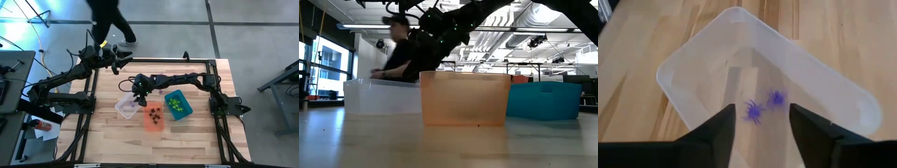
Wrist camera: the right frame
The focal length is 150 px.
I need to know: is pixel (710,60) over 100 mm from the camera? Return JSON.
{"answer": true}
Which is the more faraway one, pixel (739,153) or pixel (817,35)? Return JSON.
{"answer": "pixel (817,35)"}
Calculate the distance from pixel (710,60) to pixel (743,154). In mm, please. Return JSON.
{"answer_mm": 133}
